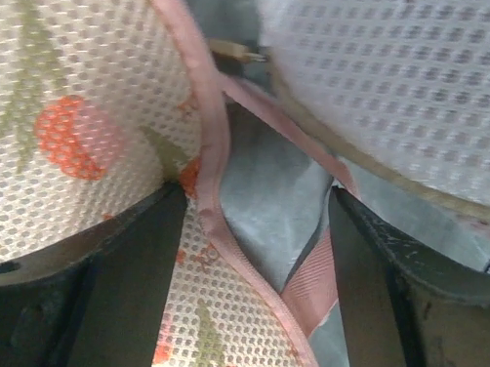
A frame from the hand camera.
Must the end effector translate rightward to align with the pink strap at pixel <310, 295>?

yep

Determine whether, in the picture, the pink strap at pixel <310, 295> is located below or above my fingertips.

below

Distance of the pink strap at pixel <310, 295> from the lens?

approximately 18.3 cm

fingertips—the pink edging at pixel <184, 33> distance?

approximately 5.9 cm

